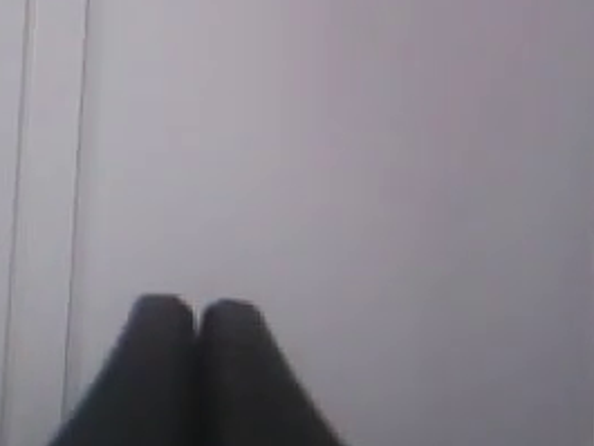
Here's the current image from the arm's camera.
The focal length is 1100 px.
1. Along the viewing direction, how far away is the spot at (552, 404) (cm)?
120.0 centimetres
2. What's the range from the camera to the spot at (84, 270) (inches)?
46.5 inches
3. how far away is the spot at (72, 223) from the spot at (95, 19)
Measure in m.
0.219 metres
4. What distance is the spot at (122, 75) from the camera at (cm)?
114.9 centimetres
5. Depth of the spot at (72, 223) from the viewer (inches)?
46.1 inches
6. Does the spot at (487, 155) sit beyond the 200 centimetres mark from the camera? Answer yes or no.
no
